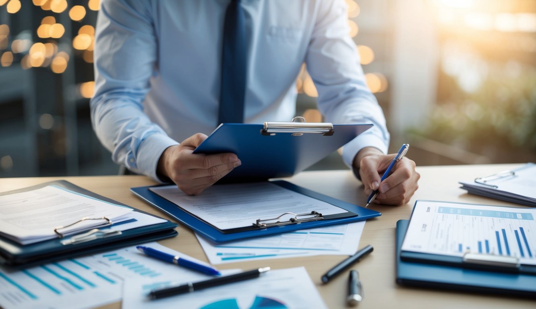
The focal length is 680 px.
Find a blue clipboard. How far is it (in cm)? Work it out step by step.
Position in the image: (257, 231)
Edges: (130, 189), (379, 215)
Apparent span = √((379 - 130)² + (215 - 189)²) = 250 px
Real span ≈ 33.9 cm
Depth = focal length × real span / apparent span = 680 × 33.9 / 250 = 92.2 cm
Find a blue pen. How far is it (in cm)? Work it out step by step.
Position in the image: (178, 260)
Edges: (136, 247), (220, 273)
Apparent span = √((220 - 136)² + (273 - 247)²) = 88 px
Real span ≈ 10.0 cm
Depth = focal length × real span / apparent span = 680 × 10.0 / 88 = 77.3 cm
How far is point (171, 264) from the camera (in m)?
0.777
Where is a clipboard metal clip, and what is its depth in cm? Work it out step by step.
Position in the image: (297, 128)
Edges: (263, 128), (333, 128)
Apparent span = 333 - 263 = 70 px
Real span ≈ 9.4 cm
Depth = focal length × real span / apparent span = 680 × 9.4 / 70 = 91.3 cm
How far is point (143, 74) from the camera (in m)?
1.268
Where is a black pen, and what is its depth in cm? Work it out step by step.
Position in the image: (206, 283)
Edges: (148, 296), (268, 269)
Apparent span = √((268 - 148)² + (296 - 269)²) = 123 px
Real span ≈ 12.9 cm
Depth = focal length × real span / apparent span = 680 × 12.9 / 123 = 71.3 cm
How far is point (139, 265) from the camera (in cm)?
77.3
